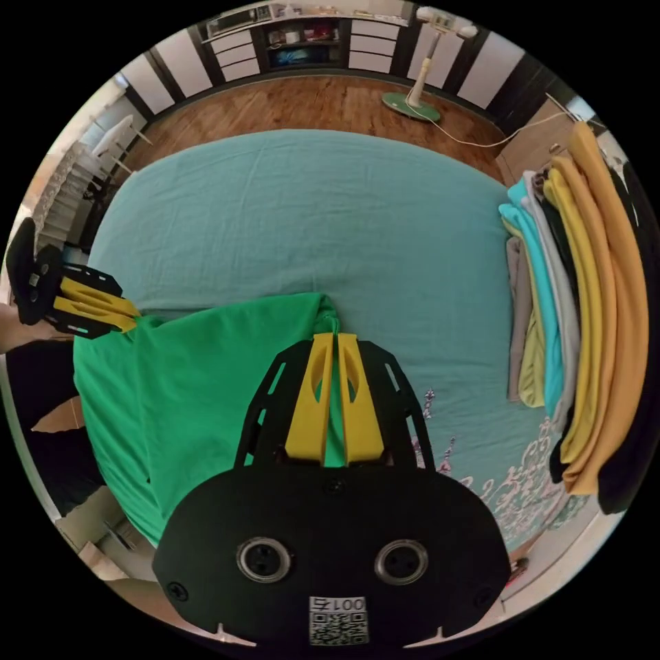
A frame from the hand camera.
Input: How far away does point (456,466) sit from the point where this was shot?
Output: 203 mm.
Input: What distance is there between point (174,390) and point (193,369)?
Output: 42 mm.
Input: what depth is point (476,191) at
Output: 194 mm.
Input: Point (377,266) — depth?
Output: 189 mm.
Input: Calculate the distance from point (427,289) to point (456,466).
Output: 245 mm.
